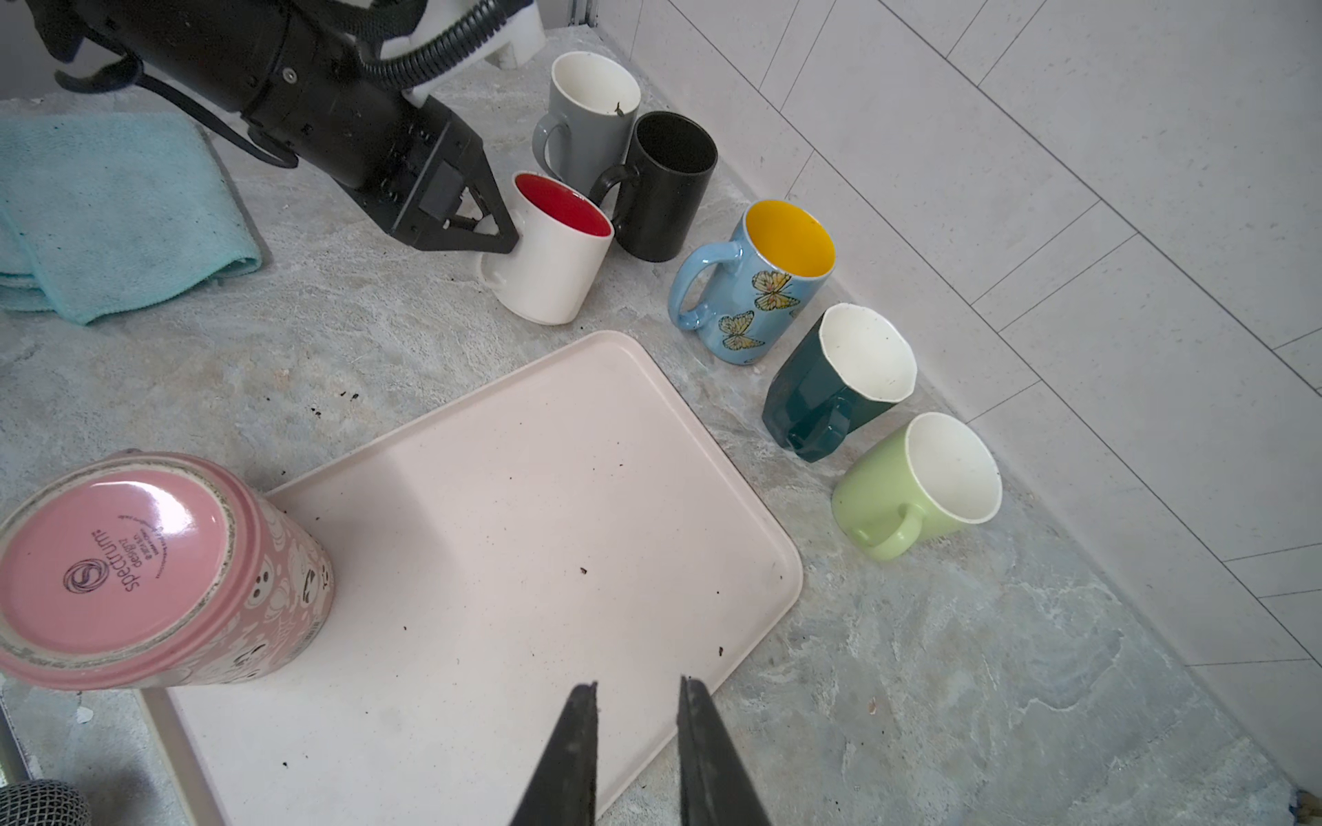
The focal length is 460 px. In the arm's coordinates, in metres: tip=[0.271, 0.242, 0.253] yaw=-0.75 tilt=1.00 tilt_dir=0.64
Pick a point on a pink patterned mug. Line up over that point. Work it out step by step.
Pink patterned mug: at (162, 583)
Where the gripper would land: (534, 719)
Error right in the picture ≈ -0.156 m
Error up in the picture ≈ 0.044 m
Picture right, in the arm's axes = (cos(yaw), sin(yaw)) = (cos(-0.75), sin(-0.75)) = (0.732, -0.682)
Picture up, in the arm's axes = (-sin(yaw), cos(yaw)) = (0.682, 0.732)
Move = error right × picture right + error up × picture up = -0.156 × (0.732, -0.682) + 0.044 × (0.682, 0.732) = (-0.084, 0.139) m
Goal = tip + move = (0.271, 0.242) + (-0.084, 0.139) = (0.187, 0.381) m
Distance to move = √((-0.084)² + 0.139²) = 0.162 m
Lined up to begin with (within 0.02 m)? 0.162 ≥ 0.02, so no
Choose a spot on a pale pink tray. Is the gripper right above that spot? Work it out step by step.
Pale pink tray: at (562, 474)
Where the gripper would land: (534, 719)
Error right in the picture ≈ 0.006 m
Error up in the picture ≈ 0.155 m
Picture right, in the arm's axes = (cos(yaw), sin(yaw)) = (cos(-0.75), sin(-0.75)) = (0.732, -0.682)
Picture up, in the arm's axes = (-sin(yaw), cos(yaw)) = (0.682, 0.732)
Move = error right × picture right + error up × picture up = 0.006 × (0.732, -0.682) + 0.155 × (0.682, 0.732) = (0.110, 0.109) m
Goal = tip + move = (0.271, 0.242) + (0.110, 0.109) = (0.381, 0.351) m
Distance to move = √(0.110² + 0.109²) = 0.155 m
Lined up (within 0.02 m)? 0.155 ≥ 0.02, so no
